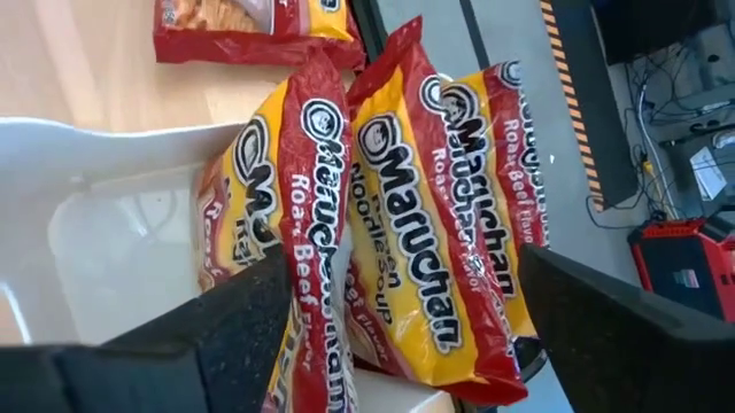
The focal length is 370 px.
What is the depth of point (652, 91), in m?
2.329
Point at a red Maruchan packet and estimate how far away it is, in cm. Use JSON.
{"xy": [427, 321], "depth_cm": 13.7}
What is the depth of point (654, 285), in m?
2.008
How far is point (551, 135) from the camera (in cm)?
181.5
